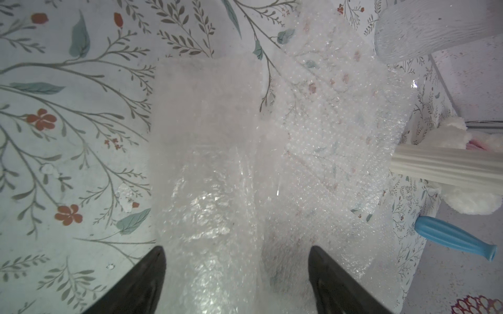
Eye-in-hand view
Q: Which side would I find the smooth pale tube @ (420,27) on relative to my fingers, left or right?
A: Right.
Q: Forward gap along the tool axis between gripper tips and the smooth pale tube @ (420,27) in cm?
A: About 24.2 cm.
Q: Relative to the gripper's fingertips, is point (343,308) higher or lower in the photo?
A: Lower.
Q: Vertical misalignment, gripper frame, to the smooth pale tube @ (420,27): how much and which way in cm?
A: Up 12.8 cm.
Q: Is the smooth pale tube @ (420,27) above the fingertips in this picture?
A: Yes.
